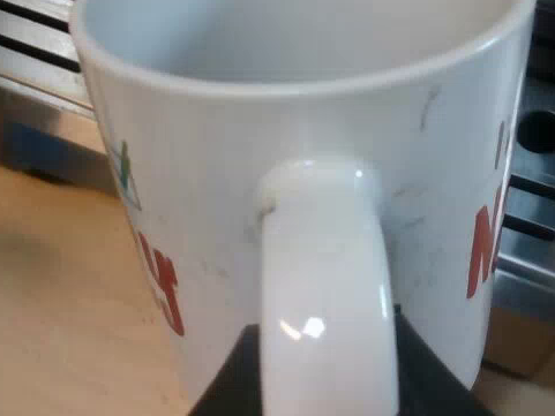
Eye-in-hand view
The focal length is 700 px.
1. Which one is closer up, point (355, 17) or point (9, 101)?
point (355, 17)
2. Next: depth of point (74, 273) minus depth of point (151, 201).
7.5 in
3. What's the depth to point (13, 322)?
12.0 in
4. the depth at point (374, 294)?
3.5 in
